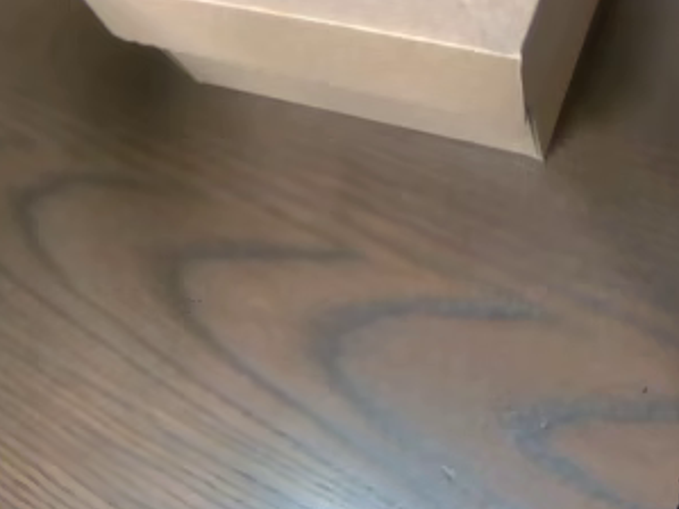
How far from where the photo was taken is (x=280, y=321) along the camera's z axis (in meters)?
0.346

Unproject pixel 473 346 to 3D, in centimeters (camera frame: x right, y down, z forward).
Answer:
(5.7, 3.9, 31.5)

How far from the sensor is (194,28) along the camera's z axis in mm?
301

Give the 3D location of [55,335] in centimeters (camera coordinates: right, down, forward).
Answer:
(-15.1, 4.3, 38.7)

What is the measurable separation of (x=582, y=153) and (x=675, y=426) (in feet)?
0.388

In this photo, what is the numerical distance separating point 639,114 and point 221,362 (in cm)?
21.8

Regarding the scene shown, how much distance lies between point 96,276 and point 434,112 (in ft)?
0.651

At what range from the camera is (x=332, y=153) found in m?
0.360

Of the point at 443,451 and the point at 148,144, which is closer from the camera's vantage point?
the point at 443,451

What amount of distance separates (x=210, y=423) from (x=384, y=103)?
0.168 meters

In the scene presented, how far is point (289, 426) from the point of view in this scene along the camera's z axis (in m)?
0.332

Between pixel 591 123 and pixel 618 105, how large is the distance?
0.54 inches

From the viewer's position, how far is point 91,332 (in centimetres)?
37.9

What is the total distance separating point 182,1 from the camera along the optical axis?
28.4 cm

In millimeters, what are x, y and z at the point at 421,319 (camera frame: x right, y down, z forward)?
(36, 28, 325)

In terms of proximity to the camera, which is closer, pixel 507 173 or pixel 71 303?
pixel 507 173

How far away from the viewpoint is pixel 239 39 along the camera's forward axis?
0.294m

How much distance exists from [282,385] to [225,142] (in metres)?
0.131

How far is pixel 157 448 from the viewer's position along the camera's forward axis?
350mm

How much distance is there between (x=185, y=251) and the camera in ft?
1.225

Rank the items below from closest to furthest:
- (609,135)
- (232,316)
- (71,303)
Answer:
1. (609,135)
2. (232,316)
3. (71,303)

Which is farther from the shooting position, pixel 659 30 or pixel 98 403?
pixel 98 403

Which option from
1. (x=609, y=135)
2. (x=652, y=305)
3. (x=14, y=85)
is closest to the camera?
(x=652, y=305)
